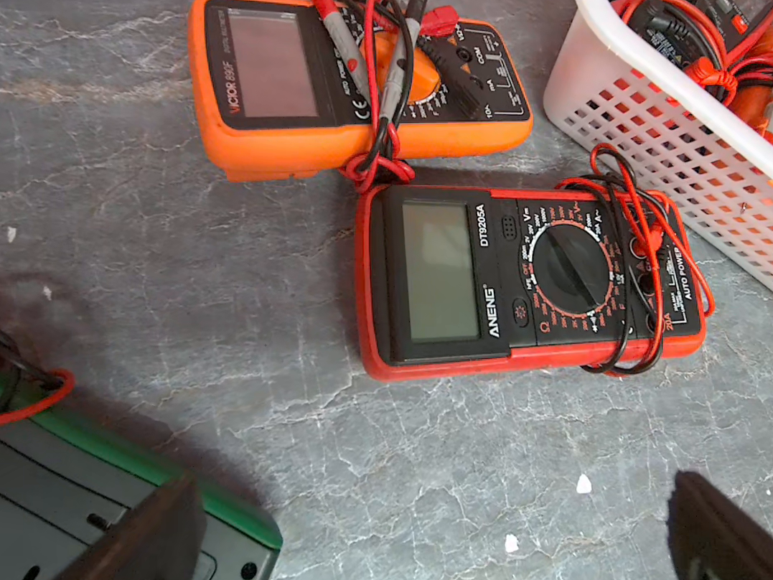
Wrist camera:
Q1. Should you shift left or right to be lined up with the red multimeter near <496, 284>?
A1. right

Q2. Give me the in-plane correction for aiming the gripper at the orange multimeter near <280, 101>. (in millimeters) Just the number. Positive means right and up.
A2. -65, +38

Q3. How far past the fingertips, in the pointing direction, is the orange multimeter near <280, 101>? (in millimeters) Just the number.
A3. 149

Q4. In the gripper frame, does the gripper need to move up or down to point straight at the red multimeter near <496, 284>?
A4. down

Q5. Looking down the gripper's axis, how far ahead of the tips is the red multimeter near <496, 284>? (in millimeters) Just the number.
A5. 134

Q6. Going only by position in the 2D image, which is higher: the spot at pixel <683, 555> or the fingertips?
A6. the fingertips

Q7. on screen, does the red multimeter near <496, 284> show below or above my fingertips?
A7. above

